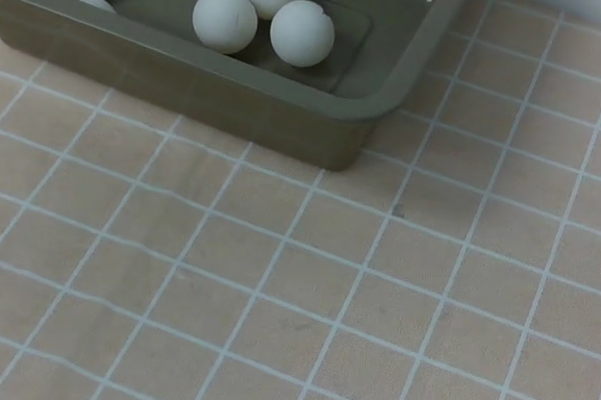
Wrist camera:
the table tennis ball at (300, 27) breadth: 1.5 inches.
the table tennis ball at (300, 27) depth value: 22.6 inches.
